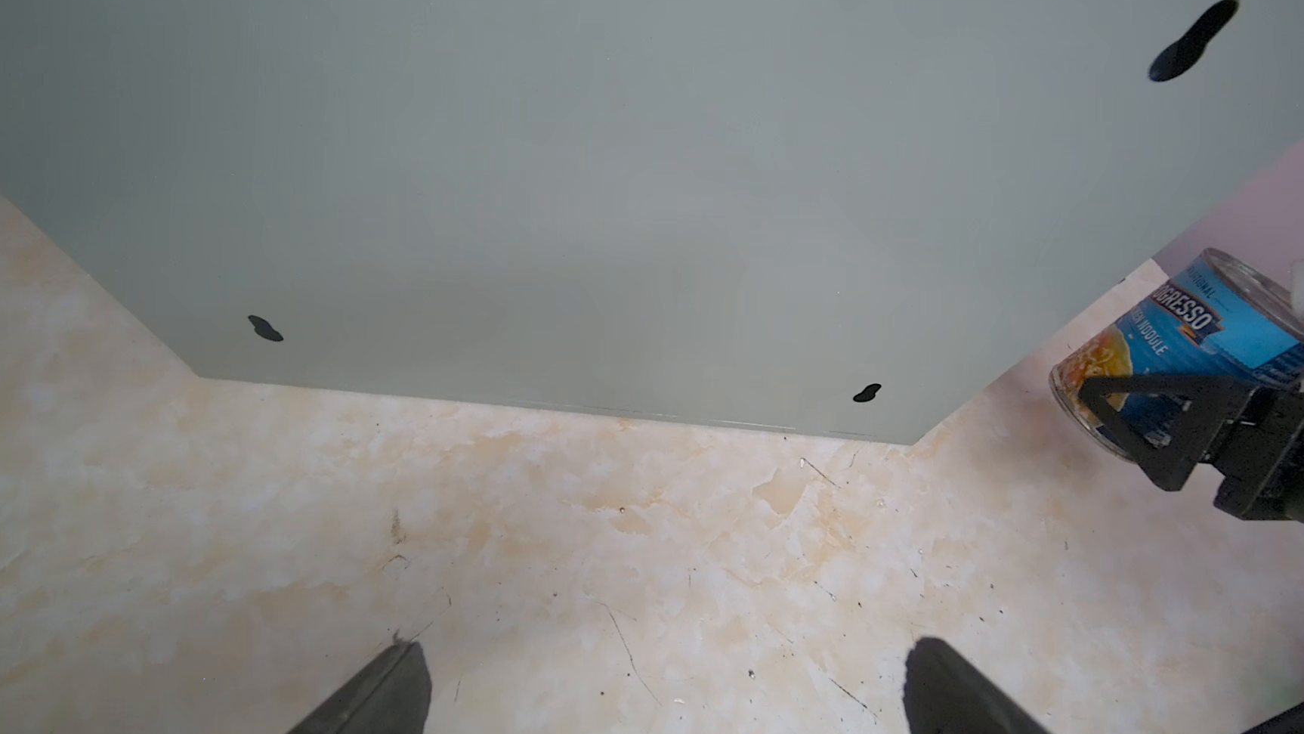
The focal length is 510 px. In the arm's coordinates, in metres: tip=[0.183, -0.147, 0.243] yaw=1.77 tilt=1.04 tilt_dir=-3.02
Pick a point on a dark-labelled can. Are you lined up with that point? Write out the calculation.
Dark-labelled can: pixel (1214, 322)
Where the gripper would land if lowered straight down: (600, 714)
Gap right in the picture ≈ 0.333 m
Gap up in the picture ≈ 0.172 m
Picture right, in the arm's axes = (cos(yaw), sin(yaw)) = (cos(1.77), sin(1.77)) = (-0.198, 0.980)
Picture up, in the arm's axes = (-sin(yaw), cos(yaw)) = (-0.980, -0.198)
Move = gap right · picture right + gap up · picture up = 0.333 · (-0.198, 0.980) + 0.172 · (-0.980, -0.198) = (-0.234, 0.292) m
Goal = tip + move = (0.183, -0.147) + (-0.234, 0.292) = (-0.051, 0.145) m
Length of the move = √((-0.234)² + 0.292²) = 0.374 m
Lined up (within 0.02 m)? 0.374 ≥ 0.02, so no
